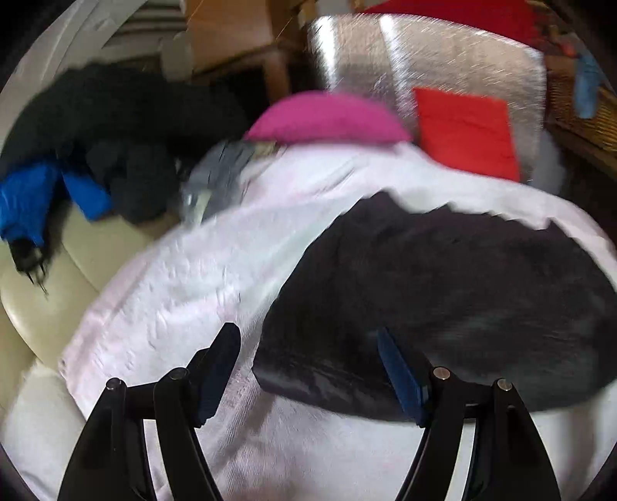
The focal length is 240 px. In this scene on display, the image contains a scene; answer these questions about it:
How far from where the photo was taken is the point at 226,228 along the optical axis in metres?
0.47

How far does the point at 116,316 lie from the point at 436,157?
3.096 feet

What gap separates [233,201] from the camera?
56.4 centimetres

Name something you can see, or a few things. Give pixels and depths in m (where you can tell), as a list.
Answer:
- red cloth (467, 131): 0.590 m
- cream sofa (77, 254)
- pale pink-white sheet (185, 293): 0.342 m
- dark garment (444, 301): 0.186 m
- magenta cushion (328, 118): 0.484 m
- silvery panel (444, 58)

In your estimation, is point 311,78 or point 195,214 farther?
point 311,78

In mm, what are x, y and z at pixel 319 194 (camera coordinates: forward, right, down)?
(539, 30, -163)

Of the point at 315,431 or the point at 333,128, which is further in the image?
the point at 333,128

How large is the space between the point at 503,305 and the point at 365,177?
0.43 m

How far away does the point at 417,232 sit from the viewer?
0.26 metres

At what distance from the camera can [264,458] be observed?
16.1cm

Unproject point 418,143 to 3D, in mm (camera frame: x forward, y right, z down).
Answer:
(776, 446, -479)

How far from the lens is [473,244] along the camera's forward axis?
0.749 ft

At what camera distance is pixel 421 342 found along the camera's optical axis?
16.8 centimetres

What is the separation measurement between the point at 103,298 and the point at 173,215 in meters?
0.26

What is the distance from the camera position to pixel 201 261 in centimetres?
39.8

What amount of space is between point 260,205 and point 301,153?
18.2 centimetres

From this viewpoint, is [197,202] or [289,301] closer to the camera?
[289,301]

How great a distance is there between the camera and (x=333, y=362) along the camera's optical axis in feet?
0.55
